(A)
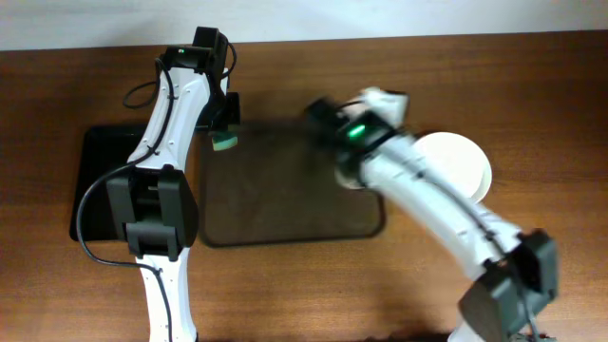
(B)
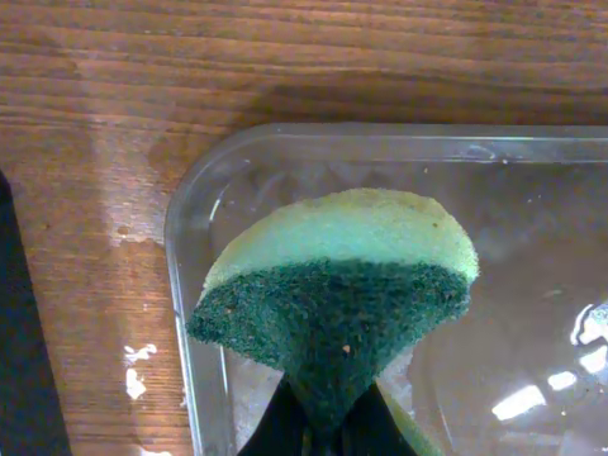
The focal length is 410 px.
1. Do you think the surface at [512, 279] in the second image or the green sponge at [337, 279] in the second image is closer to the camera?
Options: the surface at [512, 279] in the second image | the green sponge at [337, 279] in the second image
the green sponge at [337, 279] in the second image
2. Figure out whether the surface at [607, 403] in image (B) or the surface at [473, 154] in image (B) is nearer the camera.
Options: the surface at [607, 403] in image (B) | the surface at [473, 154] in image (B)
the surface at [473, 154] in image (B)
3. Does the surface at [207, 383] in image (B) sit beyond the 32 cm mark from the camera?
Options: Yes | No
No
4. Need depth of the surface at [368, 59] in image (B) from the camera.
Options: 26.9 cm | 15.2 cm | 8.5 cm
15.2 cm
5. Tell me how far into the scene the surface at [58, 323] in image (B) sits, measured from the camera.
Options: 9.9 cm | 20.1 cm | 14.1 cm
20.1 cm
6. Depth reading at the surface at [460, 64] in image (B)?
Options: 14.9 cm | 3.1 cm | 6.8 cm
14.9 cm
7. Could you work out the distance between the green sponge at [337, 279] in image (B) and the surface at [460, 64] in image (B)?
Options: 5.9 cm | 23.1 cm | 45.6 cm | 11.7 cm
11.7 cm
